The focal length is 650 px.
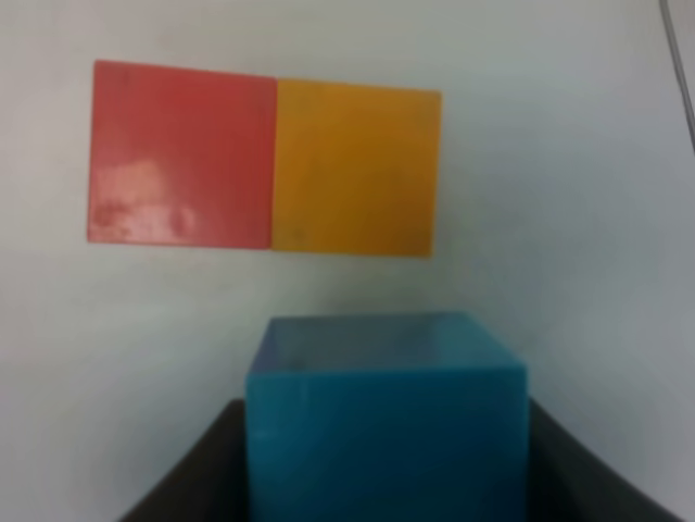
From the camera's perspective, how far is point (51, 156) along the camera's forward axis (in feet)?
0.599

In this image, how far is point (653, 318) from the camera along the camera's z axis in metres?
0.212

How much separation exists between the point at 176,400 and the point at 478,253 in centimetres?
10.1

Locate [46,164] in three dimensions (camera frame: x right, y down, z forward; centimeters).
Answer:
(-8.3, -2.8, 18.2)

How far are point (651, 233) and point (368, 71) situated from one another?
0.338 feet

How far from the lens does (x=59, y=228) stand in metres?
0.184

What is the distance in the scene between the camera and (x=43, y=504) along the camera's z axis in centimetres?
8.6

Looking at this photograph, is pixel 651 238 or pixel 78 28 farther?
pixel 651 238

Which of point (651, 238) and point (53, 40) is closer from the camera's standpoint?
point (53, 40)

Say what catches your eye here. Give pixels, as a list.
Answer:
- cyan-blue cube (386, 408)

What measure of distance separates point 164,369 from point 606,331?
5.41 inches

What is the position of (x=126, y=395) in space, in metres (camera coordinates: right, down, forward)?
(-0.063, 0.037, 0.190)

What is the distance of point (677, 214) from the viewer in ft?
0.691

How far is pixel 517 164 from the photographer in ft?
0.666

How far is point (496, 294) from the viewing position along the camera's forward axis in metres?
0.205

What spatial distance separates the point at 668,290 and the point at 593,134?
5.6cm

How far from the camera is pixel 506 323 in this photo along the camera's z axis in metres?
0.206
